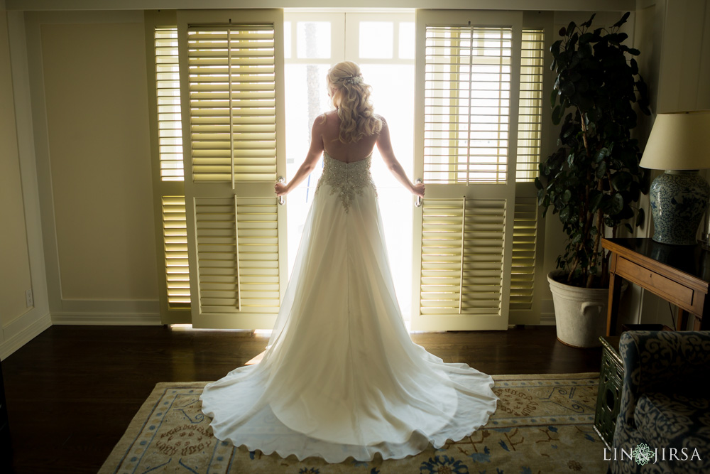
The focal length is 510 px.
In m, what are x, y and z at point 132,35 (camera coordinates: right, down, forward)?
(-1.48, -1.34, 3.42)

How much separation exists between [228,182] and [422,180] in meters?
1.27

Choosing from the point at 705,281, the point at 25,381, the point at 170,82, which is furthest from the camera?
the point at 170,82

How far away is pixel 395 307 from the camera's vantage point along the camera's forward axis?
2.68 m

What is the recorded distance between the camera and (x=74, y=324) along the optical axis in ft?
12.2

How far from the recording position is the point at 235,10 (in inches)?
126

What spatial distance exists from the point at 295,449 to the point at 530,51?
111 inches

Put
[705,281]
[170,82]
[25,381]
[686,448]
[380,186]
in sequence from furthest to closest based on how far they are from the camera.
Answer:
[380,186] → [170,82] → [25,381] → [705,281] → [686,448]

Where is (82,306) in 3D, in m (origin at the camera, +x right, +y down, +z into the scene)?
(-1.97, 0.50, 3.72)

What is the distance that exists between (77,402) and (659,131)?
10.5 feet

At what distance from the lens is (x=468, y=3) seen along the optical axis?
10.3ft

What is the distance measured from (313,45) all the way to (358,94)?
4.59 feet

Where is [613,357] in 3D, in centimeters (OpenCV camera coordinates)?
(109, 51, 218)

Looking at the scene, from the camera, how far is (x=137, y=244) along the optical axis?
367 centimetres

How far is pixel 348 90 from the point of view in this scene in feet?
8.37

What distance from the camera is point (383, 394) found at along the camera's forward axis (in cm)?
244

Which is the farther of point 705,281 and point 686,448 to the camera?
point 705,281

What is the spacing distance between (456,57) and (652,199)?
55.8 inches

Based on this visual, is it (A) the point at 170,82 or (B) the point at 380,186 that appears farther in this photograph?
(B) the point at 380,186

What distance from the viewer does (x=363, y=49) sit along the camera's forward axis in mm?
3740

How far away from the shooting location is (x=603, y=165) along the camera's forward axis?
301cm

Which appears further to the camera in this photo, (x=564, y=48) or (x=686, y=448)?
(x=564, y=48)

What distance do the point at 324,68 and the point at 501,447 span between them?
2.87 m
